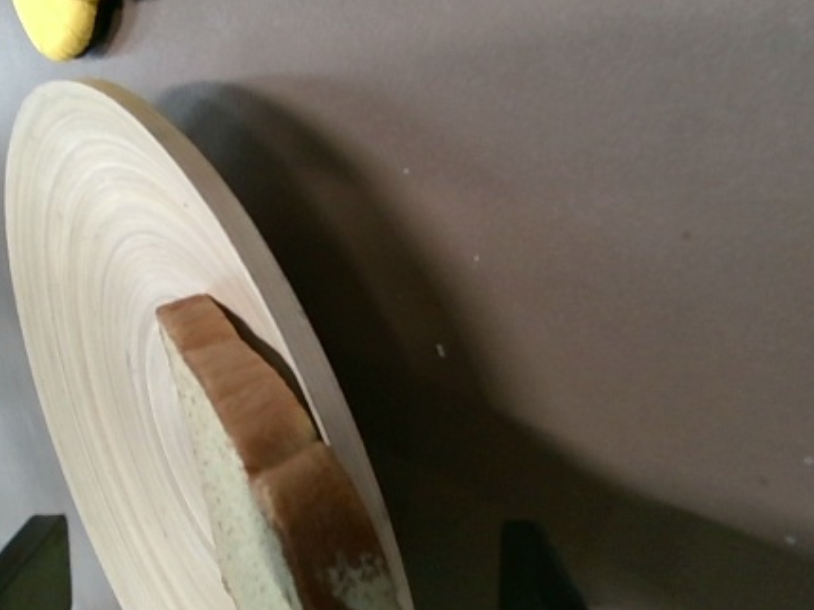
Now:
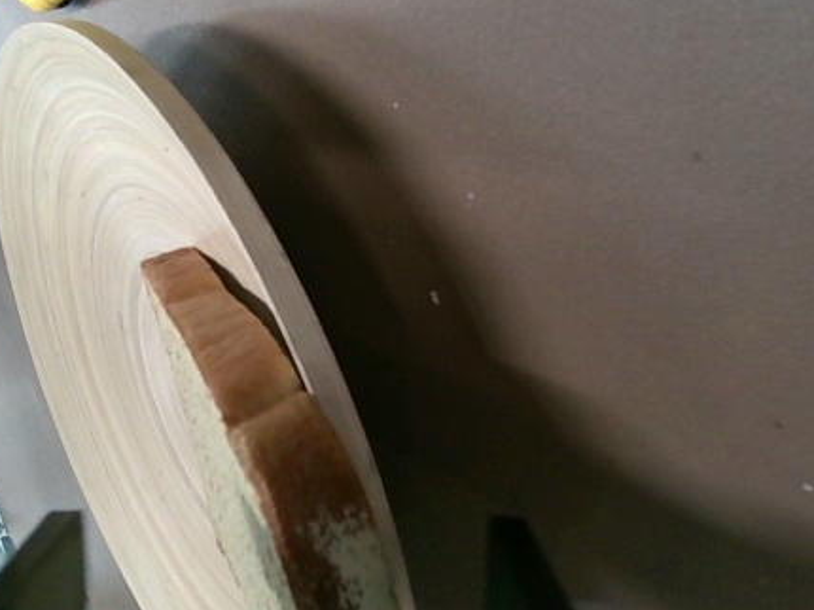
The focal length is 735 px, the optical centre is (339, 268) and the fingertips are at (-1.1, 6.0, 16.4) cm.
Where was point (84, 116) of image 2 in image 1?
[102, 166]
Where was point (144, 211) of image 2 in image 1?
[158, 257]
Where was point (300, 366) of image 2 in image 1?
[317, 418]
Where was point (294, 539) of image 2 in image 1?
[313, 585]
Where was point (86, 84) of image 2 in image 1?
[106, 138]
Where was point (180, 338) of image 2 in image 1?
[198, 385]
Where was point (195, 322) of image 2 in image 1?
[214, 372]
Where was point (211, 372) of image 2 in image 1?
[231, 422]
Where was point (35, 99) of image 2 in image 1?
[53, 148]
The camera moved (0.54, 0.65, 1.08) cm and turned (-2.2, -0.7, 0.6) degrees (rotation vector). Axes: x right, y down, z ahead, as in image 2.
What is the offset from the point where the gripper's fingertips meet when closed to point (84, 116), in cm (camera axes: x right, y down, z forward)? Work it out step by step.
In image 1: (102, 166)
Lens distortion: small
Without the rotation = (102, 166) rotated by (2.2, 0.7, -0.6) degrees = (109, 140)
Shift in x = 109 − 84 = 25 px
Pixels from centre = 109 − 339 = -230 px
Depth = (focal length × move right − pixels from centre × move ahead) / shift = (735 × 0.54 − (-230) × 1.08) / 25 = (396.9 − (-248.4)) / 25 = 645.3 / 25 = 25.8 cm
Right of the camera = (x − centre x) × depth / focal length = (84 − 339) × 25.8 / 735 = -9.0 cm
Down from the camera = (y − centre y) × depth / focal length = (116 − 268) × 25.8 / 735 = -5.3 cm
Offset = (right, down, depth) − fingertips = (-9.0, -5.3, 25.8) − (-1.1, 6.0, 16.4) = (-7.9, -11.3, 9.4) cm
Would closing now pinch that exact spot? no
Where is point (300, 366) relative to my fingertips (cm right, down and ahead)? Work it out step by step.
In image 1: (317, 418)
Lens distortion: small
Without the rotation = (317, 418) rotated by (2.2, 0.7, -0.6) degrees = (328, 389)
Shift in x = 328 − 300 = 28 px
Pixels from centre = 328 − 339 = -11 px
Depth = (focal length × move right − pixels from centre × move ahead) / shift = (735 × 0.54 − (-11) × 1.08) / 28 = (396.9 − (-11.88)) / 28 = 408.78 / 28 = 14.6 cm
Right of the camera = (x − centre x) × depth / focal length = (300 − 339) × 14.6 / 735 = -0.8 cm
Down from the camera = (y − centre y) × depth / focal length = (366 − 268) × 14.6 / 735 = 1.9 cm
Offset = (right, down, depth) − fingertips = (-0.8, 1.9, 14.6) − (-1.1, 6.0, 16.4) = (0.3, -4.1, -1.8) cm
Would closing now pinch that exact spot? no
